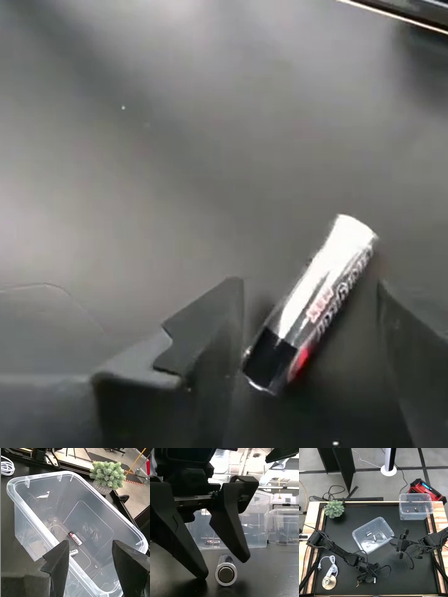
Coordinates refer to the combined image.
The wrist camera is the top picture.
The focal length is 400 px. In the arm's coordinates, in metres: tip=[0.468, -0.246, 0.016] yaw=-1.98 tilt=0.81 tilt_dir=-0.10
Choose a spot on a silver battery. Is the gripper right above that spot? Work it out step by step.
Silver battery: at (317, 302)
Spot straight below the gripper: (314, 298)
Gap right in the picture ≈ 0.002 m
Gap up in the picture ≈ -0.002 m
Picture right, in the arm's axes = (cos(yaw), sin(yaw)) = (cos(-1.98), sin(-1.98)) = (-0.398, -0.917)
Picture up, in the arm's axes = (-sin(yaw), cos(yaw)) = (0.917, -0.398)
Move = gap right × picture right + gap up × picture up = 0.002 × (-0.398, -0.917) + (-0.002) × (0.917, -0.398) = (-0.003, -0.001) m
New position = tip + move = (0.468, -0.246) + (-0.003, -0.001) = (0.465, -0.247) m
Length of the move = √((-0.003)² + (-0.001)²) = 0.003 m
Lined up (within 0.02 m)? 0.003 < 0.02, so yes
